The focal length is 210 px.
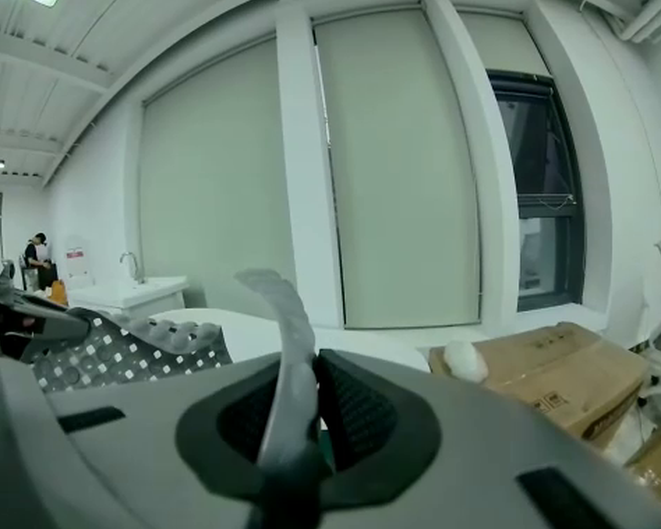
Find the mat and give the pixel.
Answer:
(130, 351)

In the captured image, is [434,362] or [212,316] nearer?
[434,362]

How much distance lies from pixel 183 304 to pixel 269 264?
0.70 m

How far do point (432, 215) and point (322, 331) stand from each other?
0.85 meters

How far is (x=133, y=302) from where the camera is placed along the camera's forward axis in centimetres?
85.9

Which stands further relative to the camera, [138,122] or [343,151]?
[138,122]

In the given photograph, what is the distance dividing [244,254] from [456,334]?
1360 mm

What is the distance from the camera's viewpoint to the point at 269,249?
1270mm

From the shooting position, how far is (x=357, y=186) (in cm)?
110.7

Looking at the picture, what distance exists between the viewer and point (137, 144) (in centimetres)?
132.2

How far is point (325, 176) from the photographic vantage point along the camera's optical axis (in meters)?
1.01

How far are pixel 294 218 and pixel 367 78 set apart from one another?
959 mm

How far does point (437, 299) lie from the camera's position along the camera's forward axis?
113.8 centimetres

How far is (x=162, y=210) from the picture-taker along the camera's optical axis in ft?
4.54

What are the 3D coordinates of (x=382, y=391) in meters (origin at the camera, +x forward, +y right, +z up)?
(0.069, 0.019, -0.045)

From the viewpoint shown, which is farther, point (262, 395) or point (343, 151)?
point (343, 151)

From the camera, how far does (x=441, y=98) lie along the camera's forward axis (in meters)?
0.94

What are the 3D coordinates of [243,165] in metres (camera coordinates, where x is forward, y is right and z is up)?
(1.205, -0.562, 0.641)
